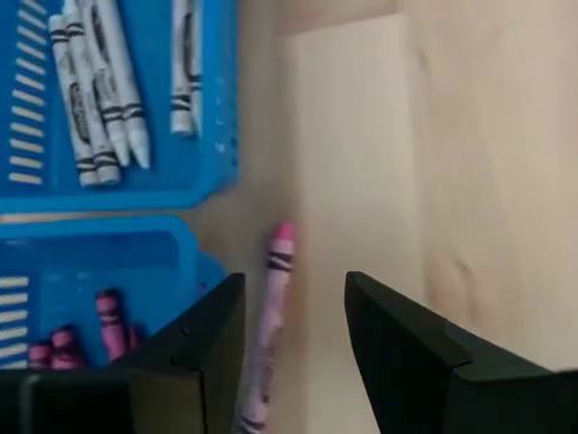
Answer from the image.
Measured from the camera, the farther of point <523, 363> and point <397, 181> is point <397, 181>.
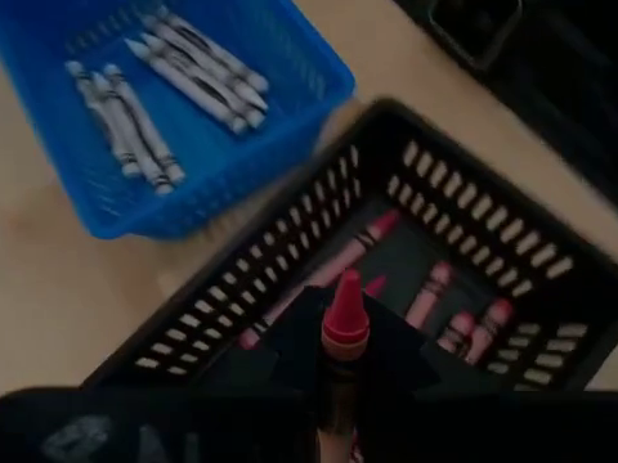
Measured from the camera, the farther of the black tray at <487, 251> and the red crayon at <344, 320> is the black tray.
